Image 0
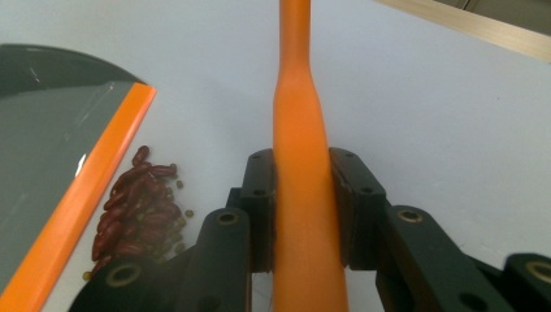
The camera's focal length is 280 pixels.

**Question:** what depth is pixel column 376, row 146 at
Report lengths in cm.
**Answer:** 19.9 cm

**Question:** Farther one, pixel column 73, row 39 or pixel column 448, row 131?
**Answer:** Pixel column 73, row 39

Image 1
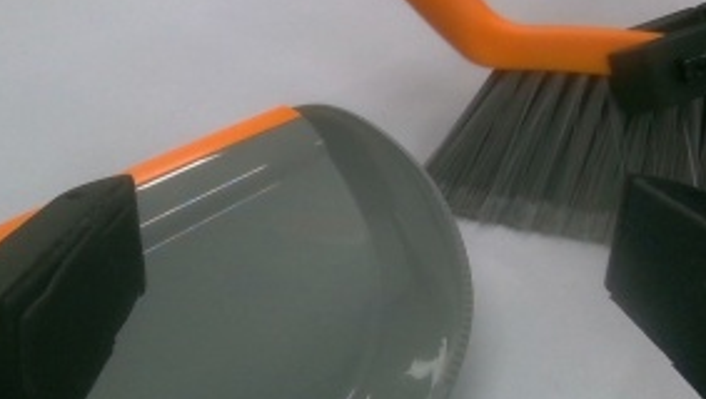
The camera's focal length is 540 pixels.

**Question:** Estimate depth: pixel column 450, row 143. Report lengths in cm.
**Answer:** 22.9 cm

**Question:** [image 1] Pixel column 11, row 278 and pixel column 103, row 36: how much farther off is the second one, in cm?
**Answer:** 22.3 cm

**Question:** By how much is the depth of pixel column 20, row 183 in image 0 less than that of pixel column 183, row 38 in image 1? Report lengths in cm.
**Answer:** 11.5 cm

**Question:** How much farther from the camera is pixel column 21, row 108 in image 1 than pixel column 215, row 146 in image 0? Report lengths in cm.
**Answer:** 4.4 cm

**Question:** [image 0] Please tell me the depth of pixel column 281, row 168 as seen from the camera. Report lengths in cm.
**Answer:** 9.7 cm

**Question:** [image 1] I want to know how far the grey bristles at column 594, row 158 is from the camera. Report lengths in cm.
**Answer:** 21.5 cm

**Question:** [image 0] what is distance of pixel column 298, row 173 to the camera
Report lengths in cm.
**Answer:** 9.4 cm

